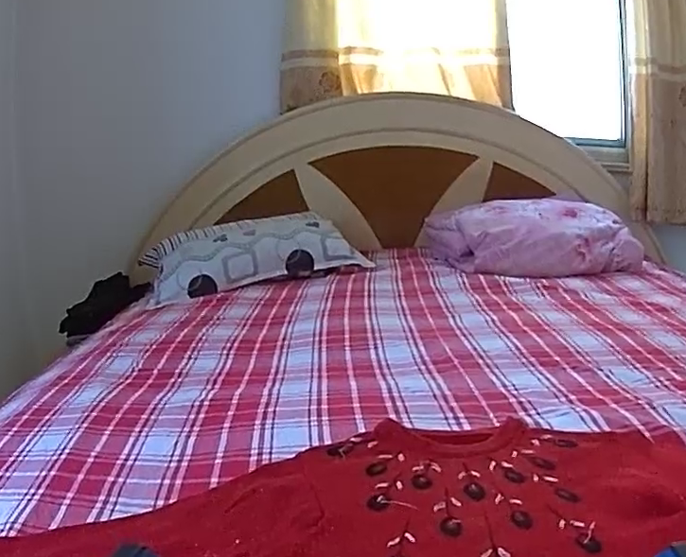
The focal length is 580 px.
From the spot at pixel (41, 507), how far is the plaid bed @ (516, 344) (cm)?
75.8cm.

Which one is deeper in the image, the plaid bed @ (516, 344) or the spot at pixel (486, 60)?
The spot at pixel (486, 60).

Give the depth of the spot at pixel (22, 517) relative to the camera. Give it in cm.
50.5cm.

